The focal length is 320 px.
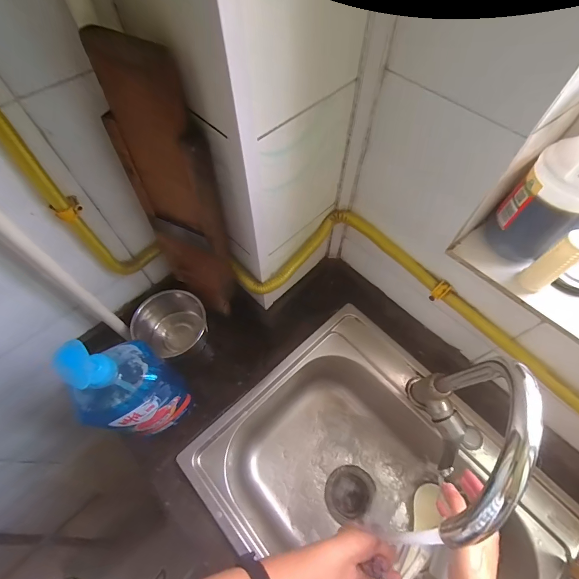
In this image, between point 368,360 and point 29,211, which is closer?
point 29,211

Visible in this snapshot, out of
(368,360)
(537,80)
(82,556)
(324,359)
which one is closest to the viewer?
(537,80)

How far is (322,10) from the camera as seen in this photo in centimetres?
29.0

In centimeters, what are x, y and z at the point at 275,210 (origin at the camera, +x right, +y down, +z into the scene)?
(-1.9, -10.7, 43.0)

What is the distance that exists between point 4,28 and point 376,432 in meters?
0.882

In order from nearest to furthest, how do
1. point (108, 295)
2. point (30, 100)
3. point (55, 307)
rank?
point (30, 100) < point (55, 307) < point (108, 295)

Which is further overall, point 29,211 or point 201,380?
point 201,380

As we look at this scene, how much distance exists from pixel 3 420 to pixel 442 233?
87.9 cm

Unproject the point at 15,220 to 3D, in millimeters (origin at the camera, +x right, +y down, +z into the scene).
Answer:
(-322, -81, 376)

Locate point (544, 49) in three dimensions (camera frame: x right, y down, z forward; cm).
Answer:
(27.6, -25.9, 34.7)

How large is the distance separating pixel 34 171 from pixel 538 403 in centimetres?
54.9

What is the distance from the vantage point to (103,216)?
1.510ft

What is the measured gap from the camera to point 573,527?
506 mm

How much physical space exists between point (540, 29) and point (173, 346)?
0.718 metres

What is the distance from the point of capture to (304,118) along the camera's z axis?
35.6 centimetres

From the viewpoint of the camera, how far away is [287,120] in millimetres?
336

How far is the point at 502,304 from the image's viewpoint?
0.481 meters

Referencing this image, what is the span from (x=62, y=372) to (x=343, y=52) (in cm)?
43.9

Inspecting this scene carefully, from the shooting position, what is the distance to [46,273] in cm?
45.0

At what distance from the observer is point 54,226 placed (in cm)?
43.2

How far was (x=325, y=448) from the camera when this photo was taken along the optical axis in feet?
2.382

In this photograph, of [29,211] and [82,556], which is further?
[82,556]

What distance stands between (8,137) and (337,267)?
55.6 cm
